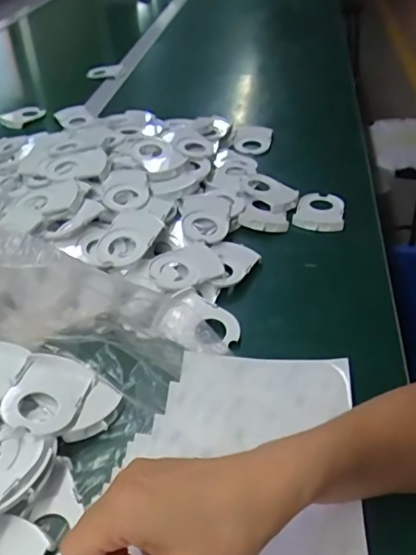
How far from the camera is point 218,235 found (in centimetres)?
56.1

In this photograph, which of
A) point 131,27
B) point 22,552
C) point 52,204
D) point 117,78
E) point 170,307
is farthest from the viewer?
point 131,27

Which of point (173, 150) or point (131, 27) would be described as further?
point (131, 27)

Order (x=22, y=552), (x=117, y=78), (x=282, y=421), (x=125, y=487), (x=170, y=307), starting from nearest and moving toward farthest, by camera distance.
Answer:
(x=125, y=487) → (x=22, y=552) → (x=282, y=421) → (x=170, y=307) → (x=117, y=78)

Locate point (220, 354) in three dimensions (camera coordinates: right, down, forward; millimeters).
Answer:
(10, 65, 425)

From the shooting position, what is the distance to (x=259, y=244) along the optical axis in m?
0.569

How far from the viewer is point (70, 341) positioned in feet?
1.413

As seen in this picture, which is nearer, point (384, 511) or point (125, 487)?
point (125, 487)

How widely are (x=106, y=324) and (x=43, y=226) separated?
0.456ft

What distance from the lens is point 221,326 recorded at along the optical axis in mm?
469

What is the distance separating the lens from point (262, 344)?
46.5 cm

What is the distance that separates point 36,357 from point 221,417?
16.4cm

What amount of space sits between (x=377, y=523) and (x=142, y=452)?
170mm

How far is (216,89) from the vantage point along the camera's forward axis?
3.653ft

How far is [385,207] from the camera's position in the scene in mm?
1495

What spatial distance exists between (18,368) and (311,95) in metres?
0.937

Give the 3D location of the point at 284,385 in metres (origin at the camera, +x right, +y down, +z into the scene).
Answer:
(0.061, 0.087, 0.404)

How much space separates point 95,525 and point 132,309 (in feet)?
0.739

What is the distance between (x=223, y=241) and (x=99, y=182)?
0.574 feet

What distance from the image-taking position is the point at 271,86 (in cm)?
115.6

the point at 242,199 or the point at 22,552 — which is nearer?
the point at 22,552

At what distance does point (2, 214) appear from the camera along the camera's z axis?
1.857 feet

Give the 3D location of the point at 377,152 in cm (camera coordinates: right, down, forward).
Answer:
(48.5, -35.8, 145.0)
